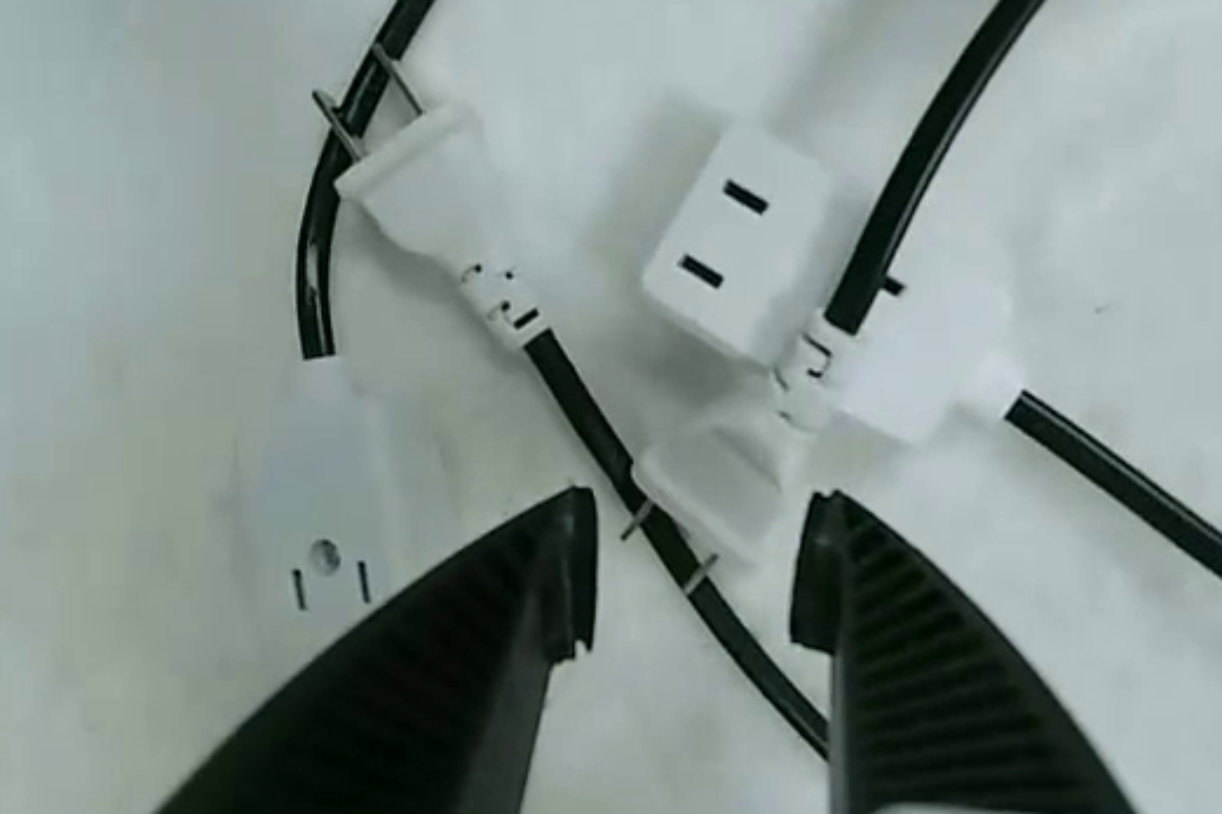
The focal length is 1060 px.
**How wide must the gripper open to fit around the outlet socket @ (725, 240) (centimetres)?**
It's about 2.3 centimetres across.

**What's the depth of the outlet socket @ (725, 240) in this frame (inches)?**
Maybe 6.0 inches.

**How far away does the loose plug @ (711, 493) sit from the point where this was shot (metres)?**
Roughly 0.163 metres from the viewpoint.

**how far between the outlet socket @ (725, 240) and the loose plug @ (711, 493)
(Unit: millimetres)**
About 39 millimetres, straight-line.

